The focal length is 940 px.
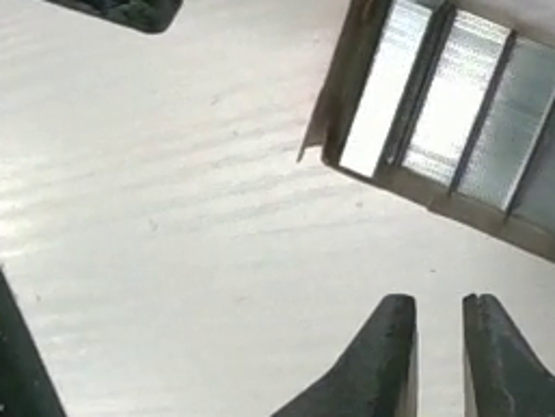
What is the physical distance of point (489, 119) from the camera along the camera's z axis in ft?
0.607

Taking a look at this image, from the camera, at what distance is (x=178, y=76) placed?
0.208m

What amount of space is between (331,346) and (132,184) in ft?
0.193

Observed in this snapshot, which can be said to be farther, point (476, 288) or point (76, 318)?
point (76, 318)

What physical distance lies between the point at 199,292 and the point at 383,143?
0.062 m

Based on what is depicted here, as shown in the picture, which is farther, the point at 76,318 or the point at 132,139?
the point at 76,318

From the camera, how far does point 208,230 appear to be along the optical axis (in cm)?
22.0

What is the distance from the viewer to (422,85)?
0.618 feet

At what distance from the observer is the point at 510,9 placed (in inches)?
6.98

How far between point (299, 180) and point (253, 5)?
3.9 centimetres

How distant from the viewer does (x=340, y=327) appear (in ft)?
0.714

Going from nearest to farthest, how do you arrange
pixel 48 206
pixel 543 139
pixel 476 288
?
pixel 543 139 < pixel 476 288 < pixel 48 206

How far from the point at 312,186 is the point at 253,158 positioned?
1.4 cm

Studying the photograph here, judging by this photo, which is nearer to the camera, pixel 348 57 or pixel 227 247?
pixel 348 57

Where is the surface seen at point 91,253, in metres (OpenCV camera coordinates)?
(-0.043, 0.011, 0.233)

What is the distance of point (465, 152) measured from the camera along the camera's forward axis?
0.190 m

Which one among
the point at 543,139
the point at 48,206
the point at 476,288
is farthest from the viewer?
the point at 48,206

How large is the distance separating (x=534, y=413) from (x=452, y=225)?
0.359ft

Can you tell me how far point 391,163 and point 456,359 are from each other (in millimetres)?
49

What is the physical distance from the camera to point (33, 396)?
0.264 metres

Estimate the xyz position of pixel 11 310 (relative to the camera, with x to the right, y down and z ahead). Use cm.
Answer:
(-6.7, 2.6, 25.7)

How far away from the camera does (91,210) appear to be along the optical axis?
0.750ft

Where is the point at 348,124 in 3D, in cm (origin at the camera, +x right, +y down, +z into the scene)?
(1.5, -1.7, 19.5)
